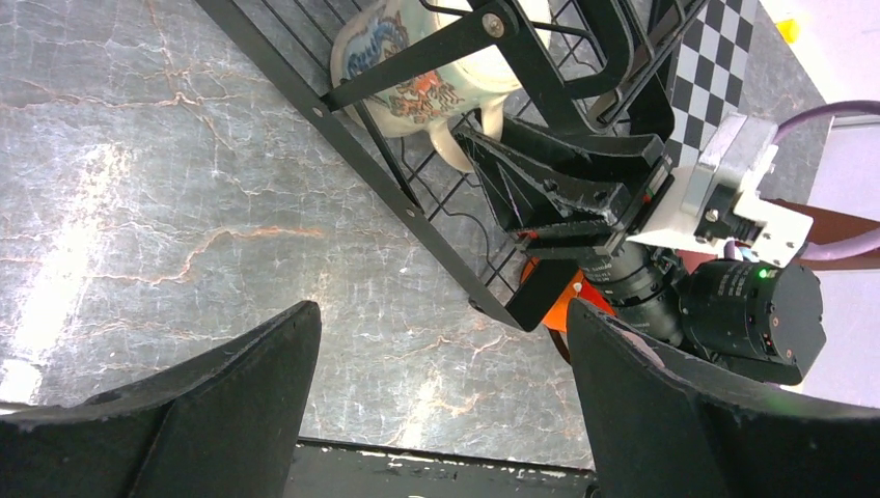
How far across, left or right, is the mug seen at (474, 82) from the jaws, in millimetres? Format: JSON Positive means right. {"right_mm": 18}
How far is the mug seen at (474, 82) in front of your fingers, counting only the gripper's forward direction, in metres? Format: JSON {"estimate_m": 0.147}
